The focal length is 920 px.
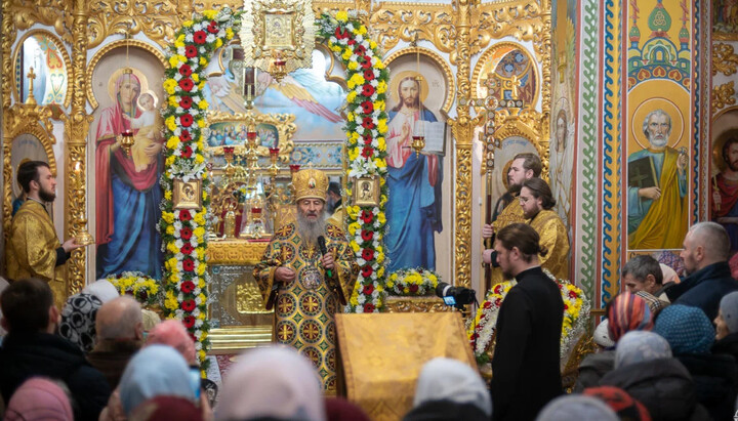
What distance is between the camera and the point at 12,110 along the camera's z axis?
32.3 feet

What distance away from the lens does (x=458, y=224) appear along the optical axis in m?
11.6

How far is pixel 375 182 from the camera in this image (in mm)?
10898

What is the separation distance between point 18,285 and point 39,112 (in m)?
6.20

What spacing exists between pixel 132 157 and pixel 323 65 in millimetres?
4472

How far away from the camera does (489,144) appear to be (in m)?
10.5

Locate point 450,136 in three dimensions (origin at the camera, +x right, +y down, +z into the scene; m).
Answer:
(1.04, -0.94, 11.70)

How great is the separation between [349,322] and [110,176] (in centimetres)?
694

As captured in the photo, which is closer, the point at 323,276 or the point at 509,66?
the point at 323,276

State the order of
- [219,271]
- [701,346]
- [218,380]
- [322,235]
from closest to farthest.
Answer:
[701,346] → [322,235] → [218,380] → [219,271]

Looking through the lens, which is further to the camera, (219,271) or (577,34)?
(219,271)

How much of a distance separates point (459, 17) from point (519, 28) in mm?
760

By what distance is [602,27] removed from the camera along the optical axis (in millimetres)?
8789

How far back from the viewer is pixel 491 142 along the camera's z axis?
34.3 ft

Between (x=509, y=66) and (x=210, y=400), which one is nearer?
(x=210, y=400)

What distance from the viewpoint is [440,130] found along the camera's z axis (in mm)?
11680

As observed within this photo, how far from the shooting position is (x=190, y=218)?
417 inches

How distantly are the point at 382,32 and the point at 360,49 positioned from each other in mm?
831

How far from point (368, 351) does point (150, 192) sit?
23.0 feet

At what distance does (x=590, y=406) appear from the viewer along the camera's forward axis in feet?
9.96

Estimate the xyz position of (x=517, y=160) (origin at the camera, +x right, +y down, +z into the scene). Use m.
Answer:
(1.48, -0.50, 9.19)

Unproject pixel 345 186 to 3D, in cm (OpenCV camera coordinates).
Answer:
(-28, -29, 1120)

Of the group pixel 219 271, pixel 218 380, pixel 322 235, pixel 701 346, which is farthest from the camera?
pixel 219 271
